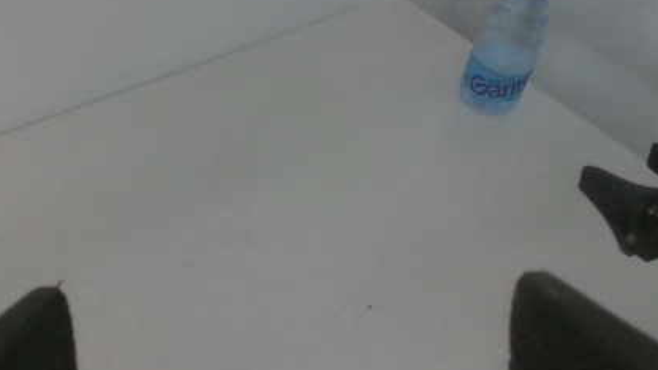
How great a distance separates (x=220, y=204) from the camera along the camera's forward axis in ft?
2.14

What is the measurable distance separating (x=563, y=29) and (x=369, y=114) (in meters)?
0.33

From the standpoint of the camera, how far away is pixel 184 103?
74.5 cm

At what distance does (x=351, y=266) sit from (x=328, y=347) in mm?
81

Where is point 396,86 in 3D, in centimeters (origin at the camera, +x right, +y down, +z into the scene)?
(7.4, -11.0, 79.9)

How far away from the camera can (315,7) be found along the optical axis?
86.2cm

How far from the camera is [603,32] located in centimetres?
89.1

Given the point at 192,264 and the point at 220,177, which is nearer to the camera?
the point at 192,264

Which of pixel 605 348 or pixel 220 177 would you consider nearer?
pixel 605 348

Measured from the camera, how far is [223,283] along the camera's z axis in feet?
1.94

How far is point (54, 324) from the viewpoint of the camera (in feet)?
0.35

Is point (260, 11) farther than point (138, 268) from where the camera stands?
Yes

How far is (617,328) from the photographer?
10.0 centimetres

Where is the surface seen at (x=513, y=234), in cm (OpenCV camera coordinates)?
(16.5, 4.4, 66.5)

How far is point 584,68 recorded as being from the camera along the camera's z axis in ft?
3.06

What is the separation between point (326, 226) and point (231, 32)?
0.28 metres

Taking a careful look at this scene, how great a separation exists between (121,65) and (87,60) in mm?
40
